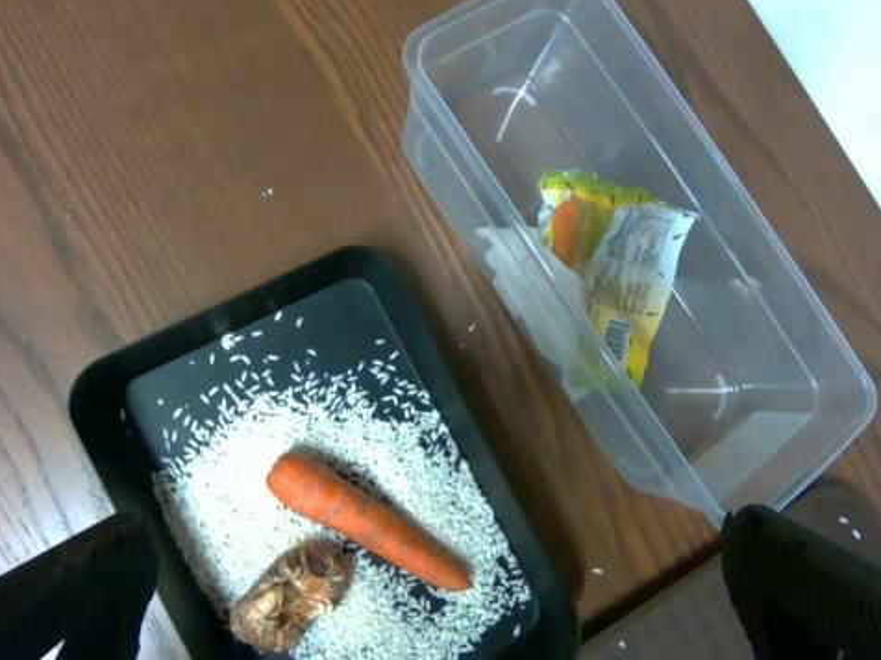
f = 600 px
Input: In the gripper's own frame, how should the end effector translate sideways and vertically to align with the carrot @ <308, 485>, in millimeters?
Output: Go 73 mm to the left and 152 mm down.
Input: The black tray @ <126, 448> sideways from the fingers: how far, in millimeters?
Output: Estimate: 177 mm to the left.
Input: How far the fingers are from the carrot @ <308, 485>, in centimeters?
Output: My estimate: 25.3 cm.
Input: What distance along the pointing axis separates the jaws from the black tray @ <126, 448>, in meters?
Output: Around 0.201 m to go.
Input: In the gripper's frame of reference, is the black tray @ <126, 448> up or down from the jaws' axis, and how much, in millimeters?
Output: Shift 137 mm down.
